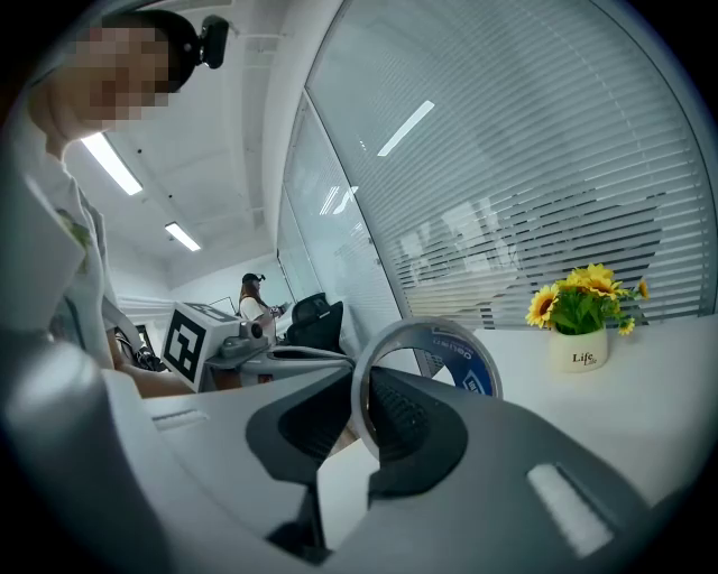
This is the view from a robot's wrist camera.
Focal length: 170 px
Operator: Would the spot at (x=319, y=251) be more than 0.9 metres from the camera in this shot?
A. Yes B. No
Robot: A.
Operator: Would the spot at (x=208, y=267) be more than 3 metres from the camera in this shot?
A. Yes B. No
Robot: A.
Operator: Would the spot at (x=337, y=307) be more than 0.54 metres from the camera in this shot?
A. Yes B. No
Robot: A.
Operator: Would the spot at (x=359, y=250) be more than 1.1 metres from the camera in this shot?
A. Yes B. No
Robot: B.
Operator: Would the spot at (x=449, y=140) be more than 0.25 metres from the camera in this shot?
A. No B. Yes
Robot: B.
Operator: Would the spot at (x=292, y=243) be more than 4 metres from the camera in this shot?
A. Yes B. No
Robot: B.
